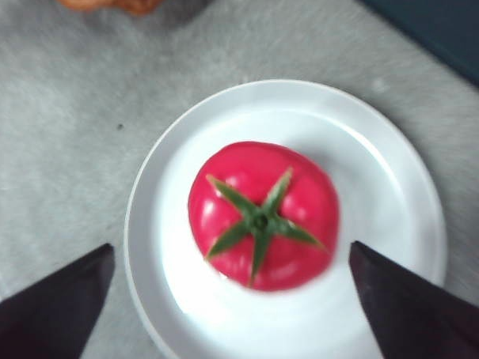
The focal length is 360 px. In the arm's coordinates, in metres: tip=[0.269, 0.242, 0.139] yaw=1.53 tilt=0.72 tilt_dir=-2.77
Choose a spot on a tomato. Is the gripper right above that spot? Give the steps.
Tomato: at (264, 215)
Where the gripper would land: (263, 258)
Offset right in the image ≈ 0.000 m
Offset up in the image ≈ 0.019 m
Image right, in the arm's axes = (cos(yaw), sin(yaw)) = (cos(1.53), sin(1.53)) = (0.041, 0.999)
Image up, in the arm's axes = (-sin(yaw), cos(yaw)) = (-0.999, 0.041)
Move = offset right * image right + offset up * image up = 0.000 * (0.041, 0.999) + 0.019 * (-0.999, 0.041) = (-0.019, 0.001) m
Goal = tip + move = (0.269, 0.242) + (-0.019, 0.001) = (0.250, 0.243) m
Length of the move = sqrt((-0.019)^2 + 0.001^2) = 0.019 m
Lined up (within 0.02 m)? 0.019 < 0.02, so yes
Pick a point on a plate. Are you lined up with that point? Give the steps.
Plate: at (384, 169)
Where the gripper would land: (263, 258)
Offset right in the image ≈ 0.059 m
Offset up in the image ≈ 0.052 m
Image right, in the arm's axes = (cos(yaw), sin(yaw)) = (cos(1.53), sin(1.53)) = (0.041, 0.999)
Image up, in the arm's axes = (-sin(yaw), cos(yaw)) = (-0.999, 0.041)
Move = offset right * image right + offset up * image up = 0.059 * (0.041, 0.999) + 0.052 * (-0.999, 0.041) = (-0.050, 0.061) m
Goal = tip + move = (0.269, 0.242) + (-0.050, 0.061) = (0.219, 0.303) m
Length of the move = sqrt((-0.050)^2 + 0.061^2) = 0.079 m
Lined up (within 0.02 m)? 0.079 >= 0.02, so no
